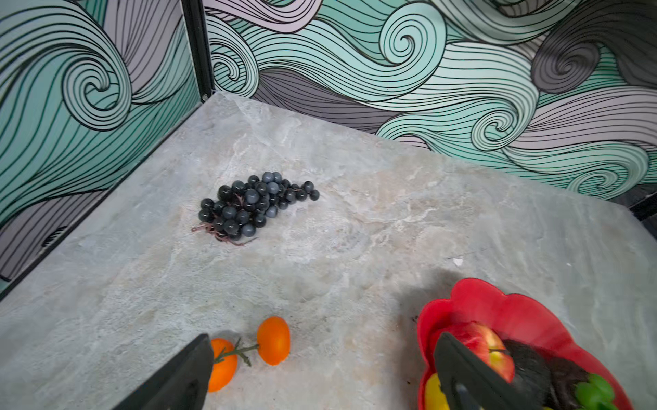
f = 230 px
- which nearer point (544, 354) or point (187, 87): point (544, 354)
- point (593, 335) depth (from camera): 35.8 cm
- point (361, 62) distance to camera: 51.3 cm
